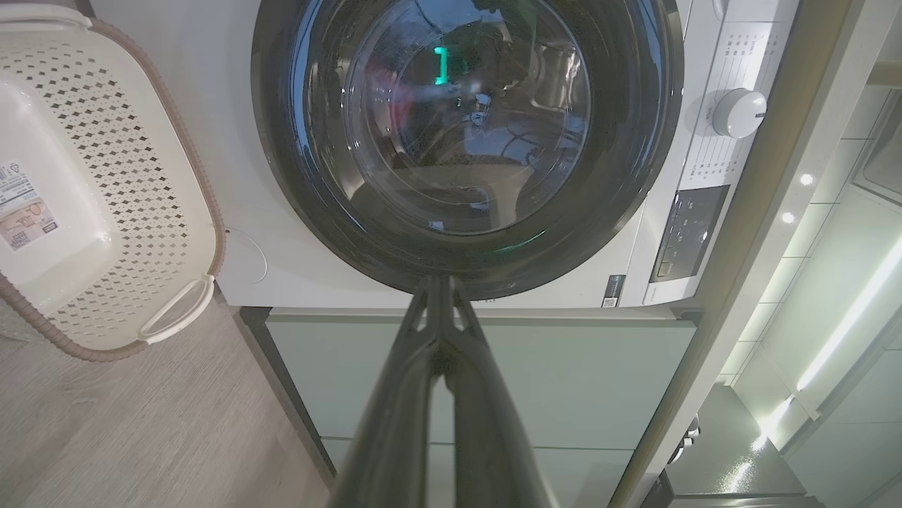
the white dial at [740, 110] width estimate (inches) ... 2.3
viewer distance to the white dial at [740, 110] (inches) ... 15.3
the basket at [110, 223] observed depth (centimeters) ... 44.0
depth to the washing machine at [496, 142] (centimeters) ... 45.7
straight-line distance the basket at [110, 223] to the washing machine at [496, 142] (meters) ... 0.516
